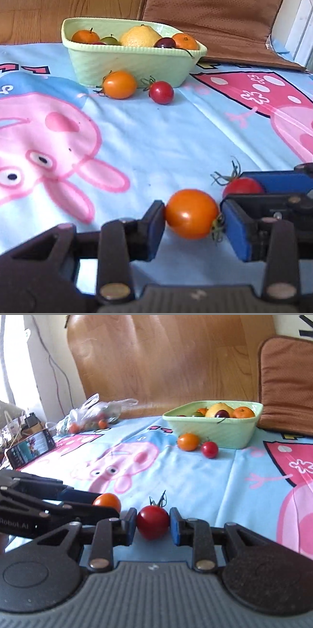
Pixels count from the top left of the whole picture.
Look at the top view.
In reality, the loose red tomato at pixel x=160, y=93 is 0.027 metres wide.
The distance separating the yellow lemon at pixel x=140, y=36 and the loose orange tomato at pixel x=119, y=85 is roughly 0.077 metres.
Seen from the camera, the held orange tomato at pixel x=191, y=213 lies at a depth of 0.145 metres.
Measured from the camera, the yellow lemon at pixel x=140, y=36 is 0.309 metres away.
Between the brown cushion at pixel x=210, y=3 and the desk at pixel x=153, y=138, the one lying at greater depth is the brown cushion.
